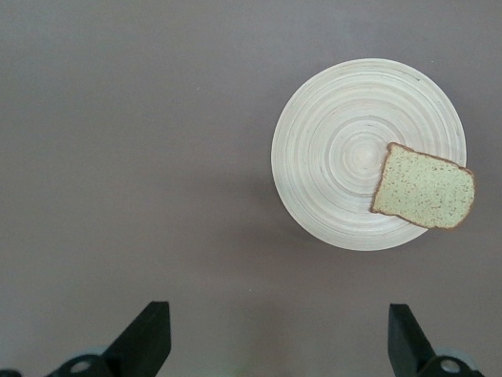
jaw tips to the bread located at (426,190) forward along the approach axis	397 mm
the bread located at (426,190) left/right from fingers	right 194 mm
